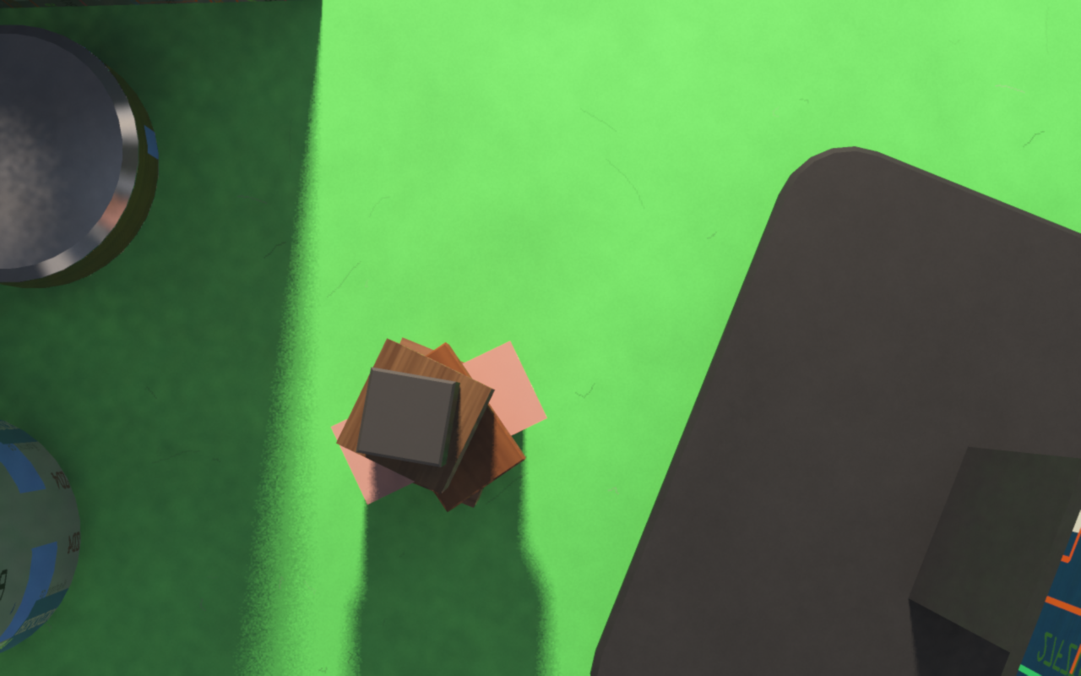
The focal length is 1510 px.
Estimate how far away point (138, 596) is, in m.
0.52
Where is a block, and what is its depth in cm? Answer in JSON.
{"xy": [408, 417], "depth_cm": 37.6}
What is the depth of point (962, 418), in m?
0.51
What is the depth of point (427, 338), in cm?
52.3
